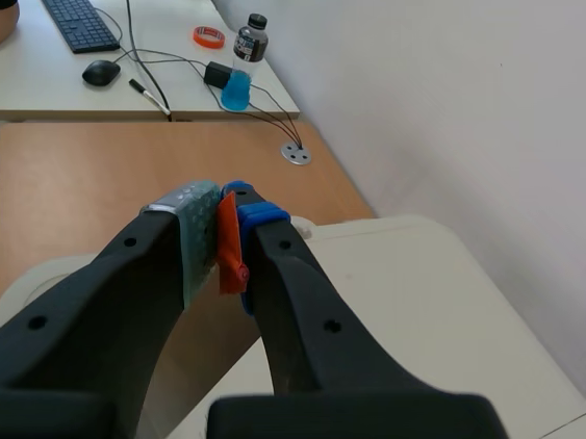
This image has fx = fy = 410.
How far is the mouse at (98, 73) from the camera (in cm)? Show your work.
Physical size ≈ 7.4 cm
Edge pixels: (83, 73), (119, 73)
Size in the image = 119 - 83 = 36 px
Distance from the camera = focal length × physical size / size in the image = 410 × 7.4 / 36 = 84.3 cm
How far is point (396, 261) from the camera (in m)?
0.48
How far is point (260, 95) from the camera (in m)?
1.04
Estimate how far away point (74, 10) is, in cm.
104.2
